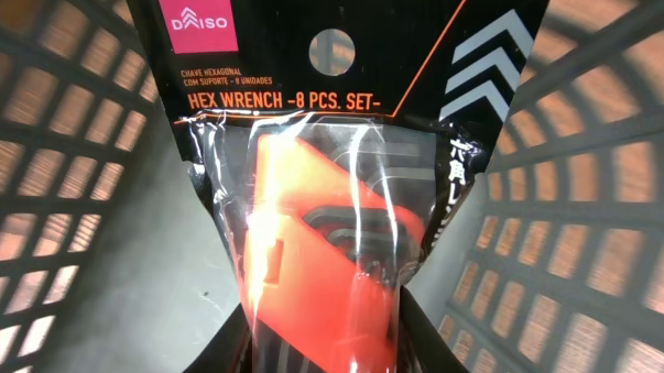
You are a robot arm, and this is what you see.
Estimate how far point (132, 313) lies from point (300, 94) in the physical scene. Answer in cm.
23.7
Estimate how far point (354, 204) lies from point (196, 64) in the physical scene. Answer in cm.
4.9
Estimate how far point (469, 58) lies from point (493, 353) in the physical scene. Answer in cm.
14.2
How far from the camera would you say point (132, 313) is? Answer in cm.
24.7
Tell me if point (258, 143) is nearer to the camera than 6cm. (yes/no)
No
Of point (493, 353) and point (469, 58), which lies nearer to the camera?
point (469, 58)
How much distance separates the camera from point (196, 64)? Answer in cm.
8.2
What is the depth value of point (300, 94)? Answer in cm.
8.5
